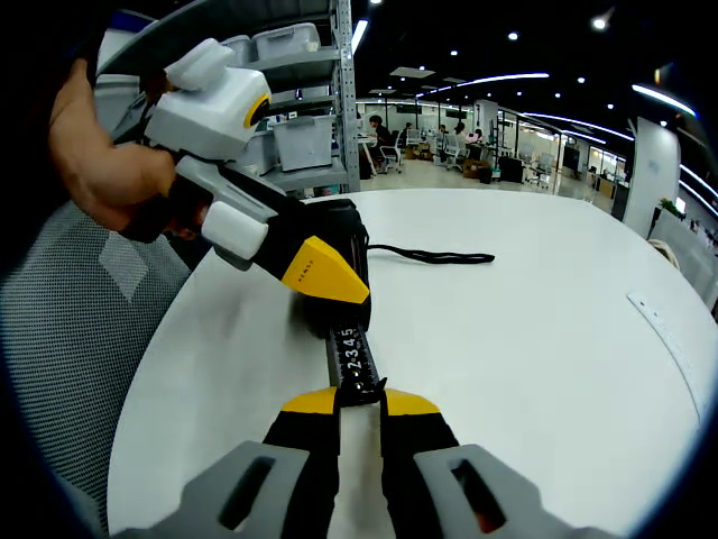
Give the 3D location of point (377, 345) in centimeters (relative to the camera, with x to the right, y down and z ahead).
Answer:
(1.0, 4.8, 16.5)

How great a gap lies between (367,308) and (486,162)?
4.995 metres

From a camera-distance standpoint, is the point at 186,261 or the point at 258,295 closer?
the point at 258,295

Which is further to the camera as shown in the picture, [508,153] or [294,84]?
[508,153]

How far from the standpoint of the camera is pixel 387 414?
81 mm

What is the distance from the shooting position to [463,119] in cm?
482.5

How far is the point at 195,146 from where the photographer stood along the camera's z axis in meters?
0.093

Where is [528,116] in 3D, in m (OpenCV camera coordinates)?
(4.349, -4.226, 3.952)

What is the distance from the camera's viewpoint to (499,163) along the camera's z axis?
3.806 m

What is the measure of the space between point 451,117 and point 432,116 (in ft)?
1.705

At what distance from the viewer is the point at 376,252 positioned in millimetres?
276

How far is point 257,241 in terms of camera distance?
0.379 ft

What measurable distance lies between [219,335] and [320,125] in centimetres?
106.0

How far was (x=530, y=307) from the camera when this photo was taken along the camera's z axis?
0.182m

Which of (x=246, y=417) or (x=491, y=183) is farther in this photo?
(x=491, y=183)

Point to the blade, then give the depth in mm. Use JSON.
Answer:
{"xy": [351, 356], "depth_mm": 136}

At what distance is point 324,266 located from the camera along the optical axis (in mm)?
133

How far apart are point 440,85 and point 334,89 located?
563.6 centimetres
